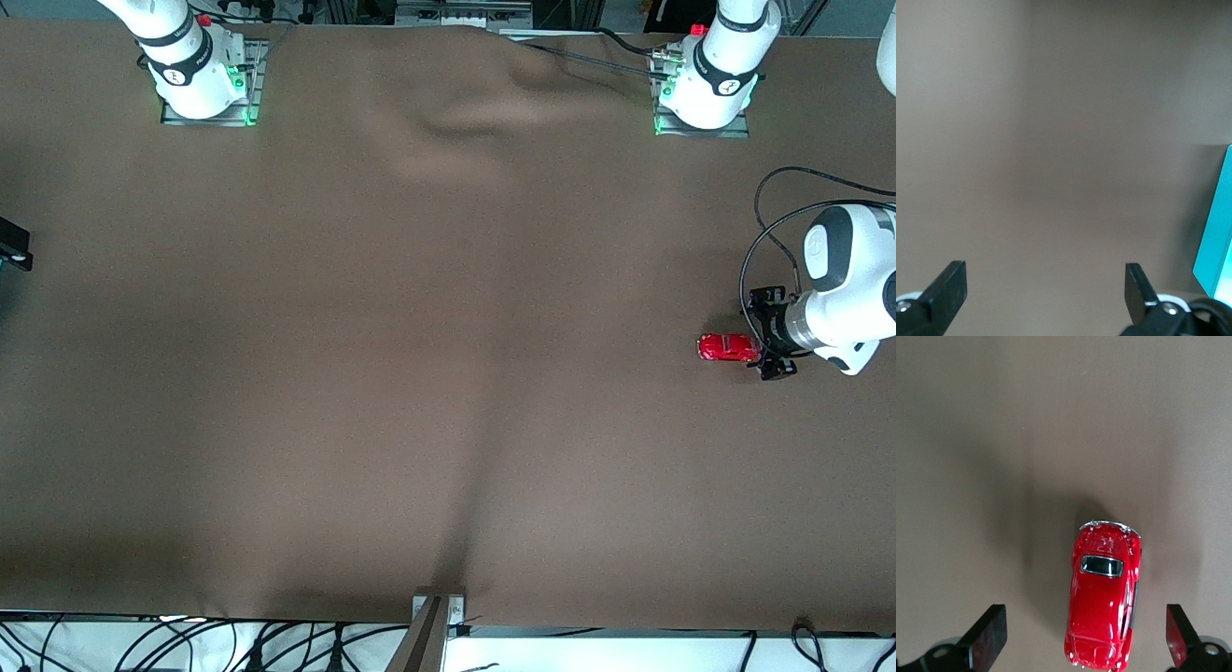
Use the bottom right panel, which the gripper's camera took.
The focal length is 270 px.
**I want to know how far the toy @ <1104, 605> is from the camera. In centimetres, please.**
Close to 15.3 cm.

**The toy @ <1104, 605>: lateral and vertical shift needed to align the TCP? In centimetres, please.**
You'd go 1.1 cm to the right and 0.8 cm up.

